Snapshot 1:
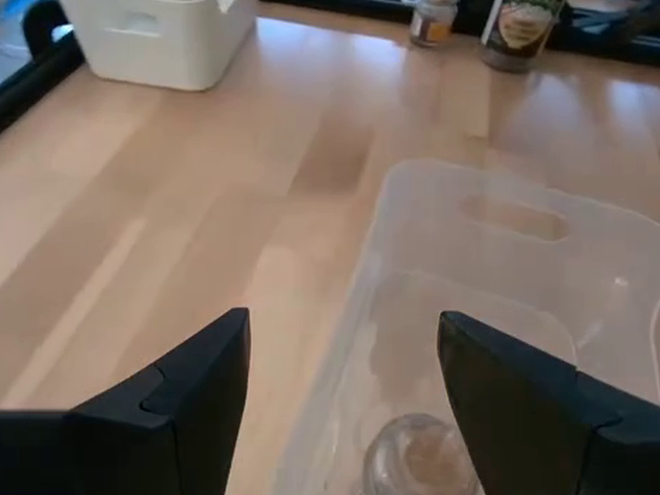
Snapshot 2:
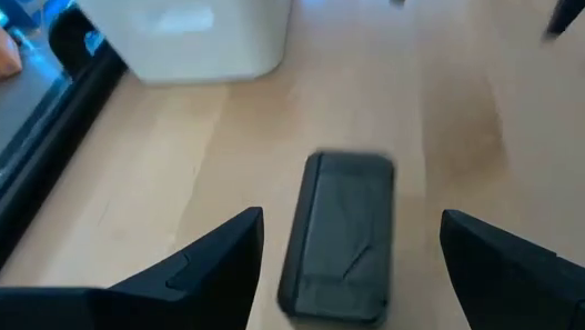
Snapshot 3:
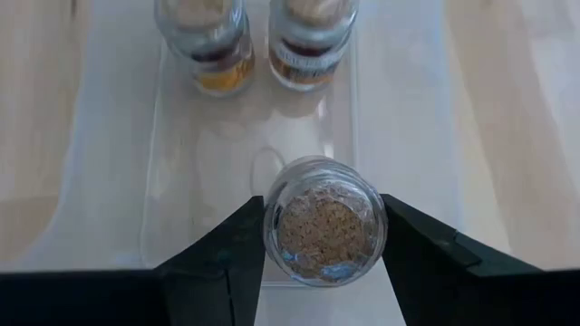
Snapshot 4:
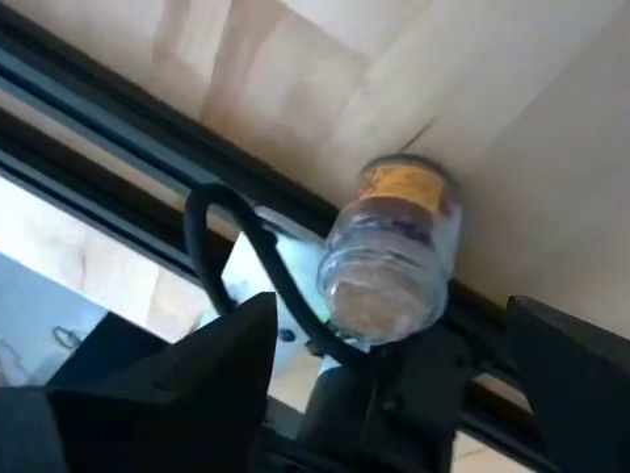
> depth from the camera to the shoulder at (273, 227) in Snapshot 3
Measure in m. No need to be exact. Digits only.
0.08
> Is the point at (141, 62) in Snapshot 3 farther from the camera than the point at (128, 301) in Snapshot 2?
Yes.
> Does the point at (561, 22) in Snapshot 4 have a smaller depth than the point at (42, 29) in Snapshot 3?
Yes.
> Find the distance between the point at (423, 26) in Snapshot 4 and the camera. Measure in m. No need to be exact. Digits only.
0.13
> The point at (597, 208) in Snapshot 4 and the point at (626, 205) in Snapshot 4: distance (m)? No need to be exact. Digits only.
0.01
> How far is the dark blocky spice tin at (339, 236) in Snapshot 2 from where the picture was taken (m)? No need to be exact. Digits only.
0.11
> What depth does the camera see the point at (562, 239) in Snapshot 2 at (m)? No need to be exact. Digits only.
0.17
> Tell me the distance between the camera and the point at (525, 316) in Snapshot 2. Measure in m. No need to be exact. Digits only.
0.07
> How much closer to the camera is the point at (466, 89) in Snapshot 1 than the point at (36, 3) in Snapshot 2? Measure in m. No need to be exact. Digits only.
1.81
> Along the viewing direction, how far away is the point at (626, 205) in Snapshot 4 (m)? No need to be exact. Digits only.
0.14
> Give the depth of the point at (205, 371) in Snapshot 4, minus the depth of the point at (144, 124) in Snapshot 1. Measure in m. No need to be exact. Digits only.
-0.30
